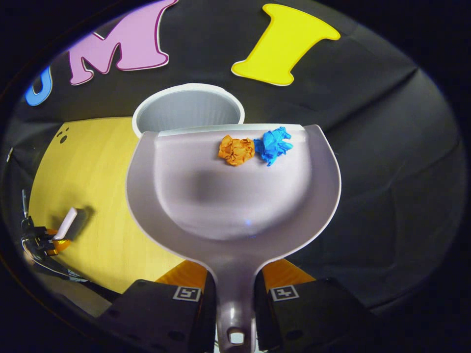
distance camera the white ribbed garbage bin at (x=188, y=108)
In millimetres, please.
354
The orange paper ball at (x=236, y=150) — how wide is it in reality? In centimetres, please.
4.0
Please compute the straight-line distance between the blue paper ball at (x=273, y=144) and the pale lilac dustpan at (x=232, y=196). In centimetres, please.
7.8
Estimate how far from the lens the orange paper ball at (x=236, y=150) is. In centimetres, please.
16.6
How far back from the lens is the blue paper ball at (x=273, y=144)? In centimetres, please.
16.6
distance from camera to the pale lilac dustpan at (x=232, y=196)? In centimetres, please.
16.5
